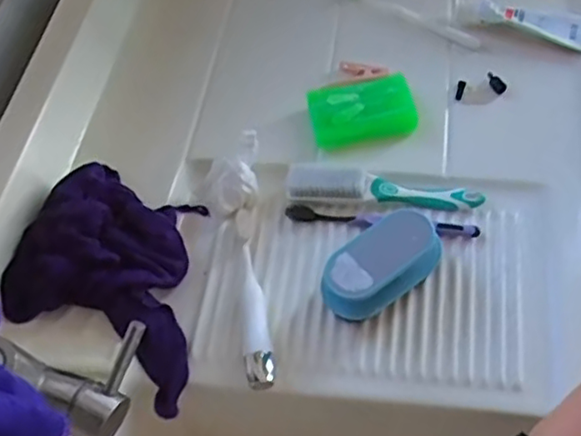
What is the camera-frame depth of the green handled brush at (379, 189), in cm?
60.7
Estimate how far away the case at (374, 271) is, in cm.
54.5
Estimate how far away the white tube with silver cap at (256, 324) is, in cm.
55.3
